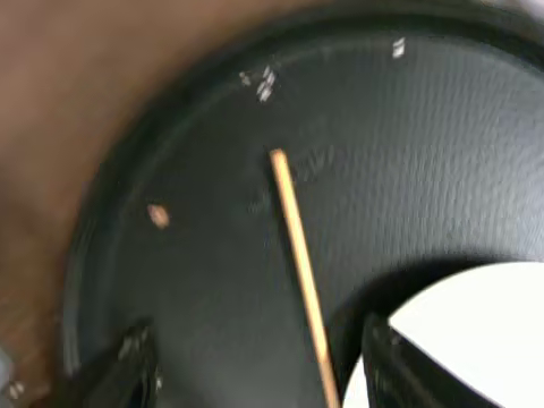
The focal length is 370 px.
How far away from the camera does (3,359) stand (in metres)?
0.21

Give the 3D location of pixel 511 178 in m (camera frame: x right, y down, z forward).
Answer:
(0.137, -0.015, 0.212)

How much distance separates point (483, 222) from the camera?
0.21m

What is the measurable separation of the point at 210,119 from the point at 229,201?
0.05 m

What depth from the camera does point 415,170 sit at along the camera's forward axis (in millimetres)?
212

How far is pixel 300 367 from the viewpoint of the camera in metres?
0.22

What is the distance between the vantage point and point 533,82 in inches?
8.16

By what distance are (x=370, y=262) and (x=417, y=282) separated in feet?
0.10

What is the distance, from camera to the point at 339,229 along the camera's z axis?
0.703 ft

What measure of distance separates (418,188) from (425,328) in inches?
3.20

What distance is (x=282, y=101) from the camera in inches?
8.26

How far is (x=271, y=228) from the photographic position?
0.21 metres

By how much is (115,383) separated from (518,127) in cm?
23.4

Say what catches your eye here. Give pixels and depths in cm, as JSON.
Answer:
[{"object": "plate", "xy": [512, 340], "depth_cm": 21.6}, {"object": "chopstick", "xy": [303, 272], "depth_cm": 21.3}]

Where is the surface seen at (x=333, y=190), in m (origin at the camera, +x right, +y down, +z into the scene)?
(0.035, -0.008, 0.213)
